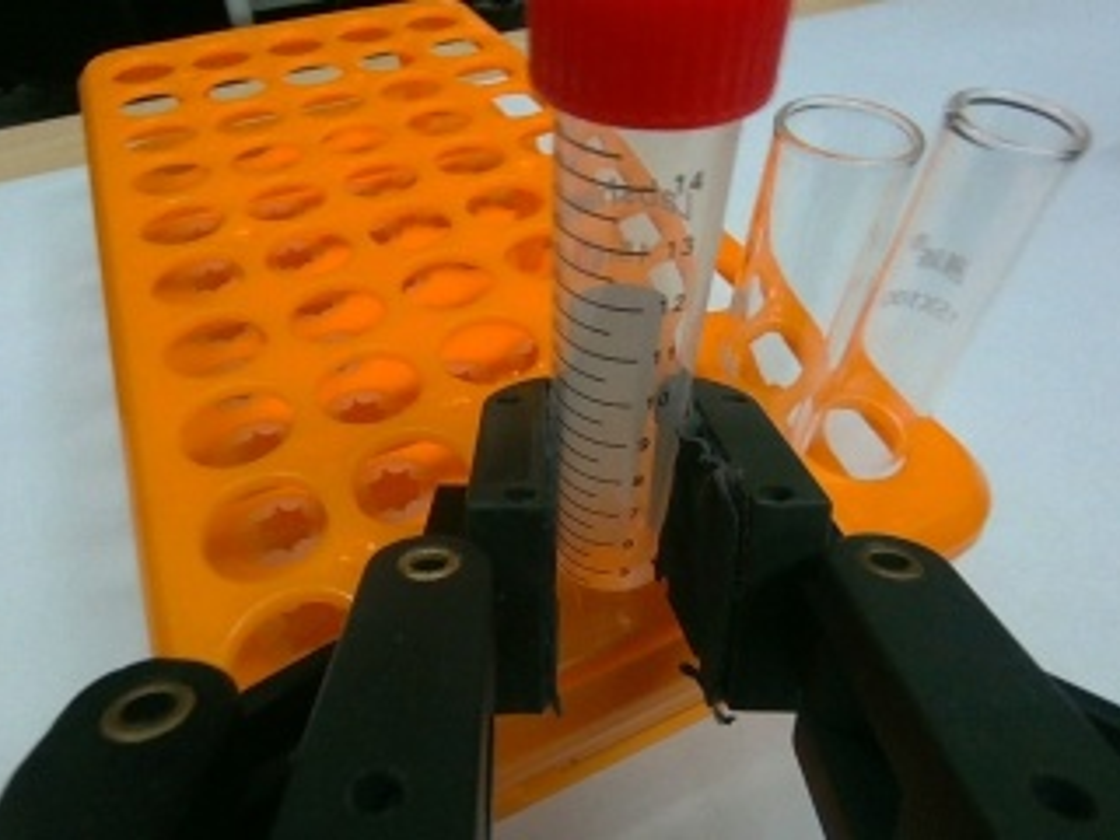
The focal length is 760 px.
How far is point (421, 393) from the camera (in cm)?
13.3
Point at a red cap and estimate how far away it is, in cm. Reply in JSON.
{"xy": [642, 61], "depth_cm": 5.5}
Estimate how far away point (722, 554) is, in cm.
7.5
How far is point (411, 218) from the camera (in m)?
0.172
